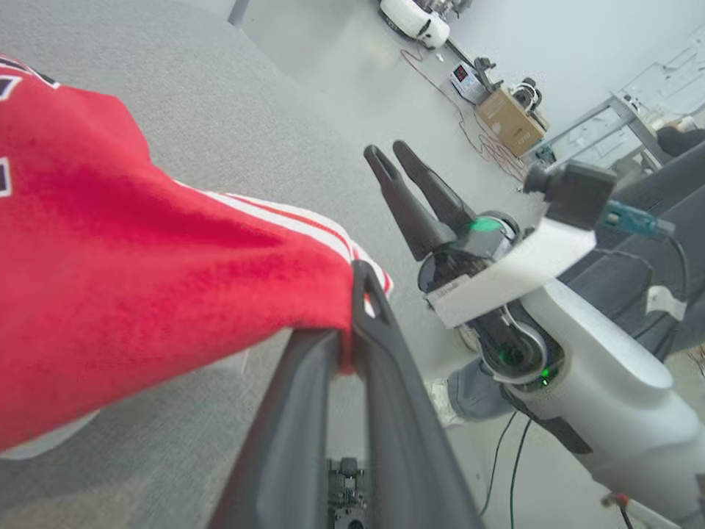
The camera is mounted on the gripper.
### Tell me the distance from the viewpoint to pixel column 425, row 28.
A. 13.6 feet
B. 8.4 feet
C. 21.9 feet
B. 8.4 feet

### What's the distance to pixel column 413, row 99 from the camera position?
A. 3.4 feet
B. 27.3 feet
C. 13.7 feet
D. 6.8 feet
D. 6.8 feet

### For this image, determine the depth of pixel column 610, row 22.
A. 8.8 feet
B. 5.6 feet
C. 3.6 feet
A. 8.8 feet

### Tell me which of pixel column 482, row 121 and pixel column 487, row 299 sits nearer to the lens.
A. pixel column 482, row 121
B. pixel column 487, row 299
B. pixel column 487, row 299

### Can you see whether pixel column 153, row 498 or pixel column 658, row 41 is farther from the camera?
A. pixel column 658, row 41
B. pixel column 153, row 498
A. pixel column 658, row 41

